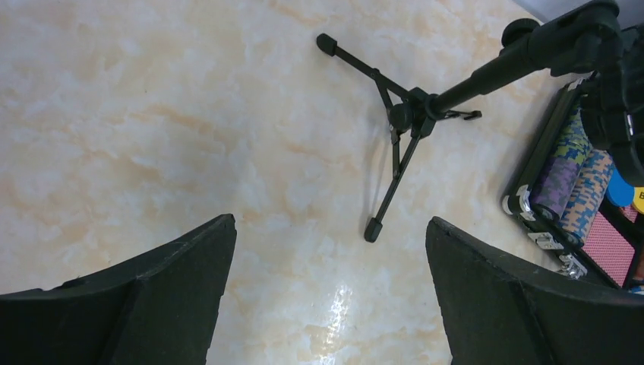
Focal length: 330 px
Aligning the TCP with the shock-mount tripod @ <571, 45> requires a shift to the right.
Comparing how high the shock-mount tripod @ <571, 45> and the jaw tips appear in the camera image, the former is higher.
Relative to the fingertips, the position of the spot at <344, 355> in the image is lower.
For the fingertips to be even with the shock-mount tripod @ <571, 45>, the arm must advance 3in.
